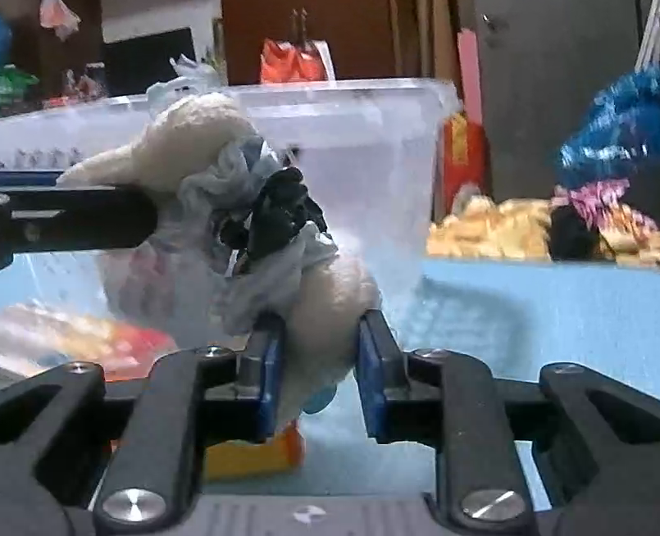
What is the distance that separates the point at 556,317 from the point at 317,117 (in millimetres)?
186

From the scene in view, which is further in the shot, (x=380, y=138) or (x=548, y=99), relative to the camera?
(x=548, y=99)

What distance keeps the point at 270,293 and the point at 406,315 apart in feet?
0.738

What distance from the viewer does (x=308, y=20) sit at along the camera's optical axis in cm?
244.7

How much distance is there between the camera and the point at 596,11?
2.369 meters

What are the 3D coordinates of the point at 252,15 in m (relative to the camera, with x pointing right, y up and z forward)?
(-0.343, 1.103, 2.514)

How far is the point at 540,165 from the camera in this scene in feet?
8.685

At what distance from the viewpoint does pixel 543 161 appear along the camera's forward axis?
2.641 metres

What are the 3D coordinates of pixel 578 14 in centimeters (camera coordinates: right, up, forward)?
(111.8, 109.3, 239.4)

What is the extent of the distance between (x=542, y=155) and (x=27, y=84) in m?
2.641

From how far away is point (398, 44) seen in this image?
2411 mm

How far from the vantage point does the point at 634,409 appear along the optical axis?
3.24 inches

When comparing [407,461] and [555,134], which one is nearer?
[407,461]

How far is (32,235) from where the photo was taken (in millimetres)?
143

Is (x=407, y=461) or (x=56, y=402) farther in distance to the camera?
(x=407, y=461)

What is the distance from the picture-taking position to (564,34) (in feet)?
8.004

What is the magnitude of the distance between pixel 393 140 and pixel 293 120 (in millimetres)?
44

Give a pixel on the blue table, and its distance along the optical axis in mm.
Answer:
(555, 330), 320 mm

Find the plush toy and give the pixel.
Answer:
(325, 289)
